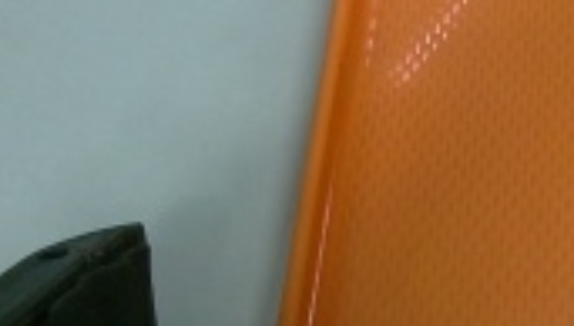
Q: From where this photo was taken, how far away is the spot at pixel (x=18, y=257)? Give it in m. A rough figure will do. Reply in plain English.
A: About 0.13 m.
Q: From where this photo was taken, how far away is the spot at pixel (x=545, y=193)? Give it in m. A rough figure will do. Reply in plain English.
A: About 0.11 m.
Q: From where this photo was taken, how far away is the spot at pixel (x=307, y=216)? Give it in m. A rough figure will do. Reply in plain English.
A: About 0.12 m.
